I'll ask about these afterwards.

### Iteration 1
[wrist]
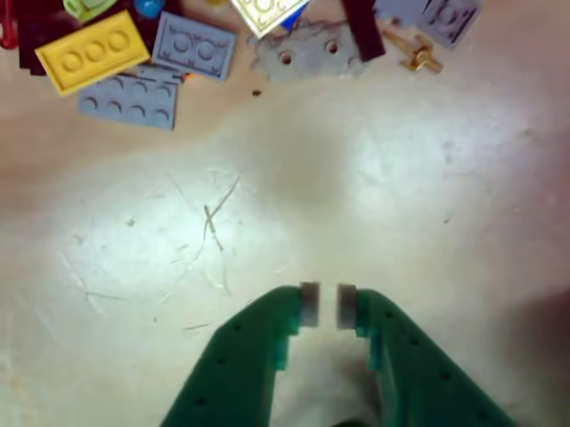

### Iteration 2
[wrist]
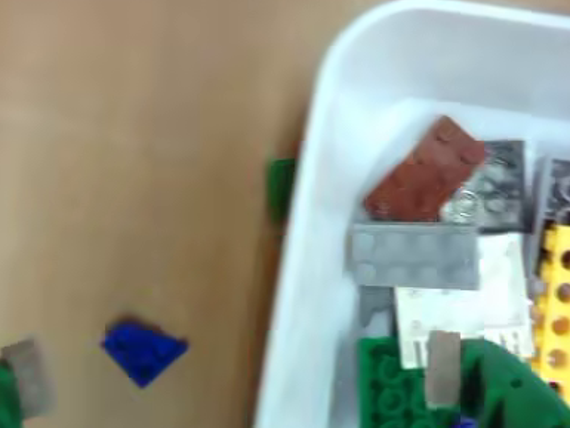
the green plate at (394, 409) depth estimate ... 0.17 m.
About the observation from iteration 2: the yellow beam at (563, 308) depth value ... 0.16 m.
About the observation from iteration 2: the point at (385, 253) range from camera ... 0.17 m.
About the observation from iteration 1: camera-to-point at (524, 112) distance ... 0.13 m.
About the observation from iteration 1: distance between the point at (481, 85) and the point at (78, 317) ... 0.20 m.
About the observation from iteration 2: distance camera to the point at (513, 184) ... 0.17 m.
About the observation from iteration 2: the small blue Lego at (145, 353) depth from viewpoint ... 0.19 m.
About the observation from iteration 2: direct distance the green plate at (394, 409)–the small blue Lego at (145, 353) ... 0.09 m.
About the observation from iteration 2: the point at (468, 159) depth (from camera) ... 0.17 m.
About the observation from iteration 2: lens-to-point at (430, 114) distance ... 0.18 m.
